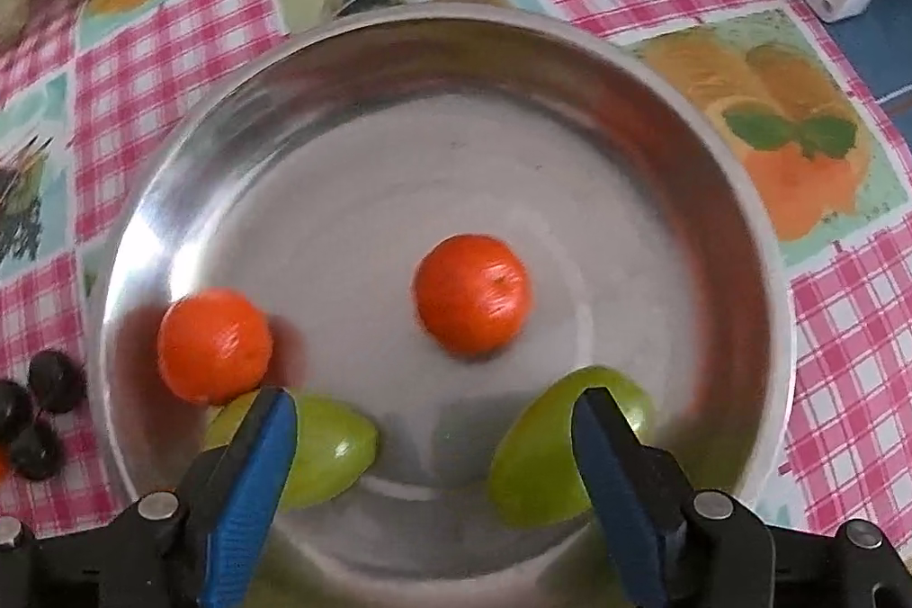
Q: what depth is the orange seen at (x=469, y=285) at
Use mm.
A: Around 159 millimeters
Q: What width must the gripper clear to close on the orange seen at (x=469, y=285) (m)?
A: Around 0.034 meters
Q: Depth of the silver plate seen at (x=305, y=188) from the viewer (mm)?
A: Around 208 millimeters
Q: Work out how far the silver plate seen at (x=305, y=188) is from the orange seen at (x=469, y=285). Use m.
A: Around 0.084 meters
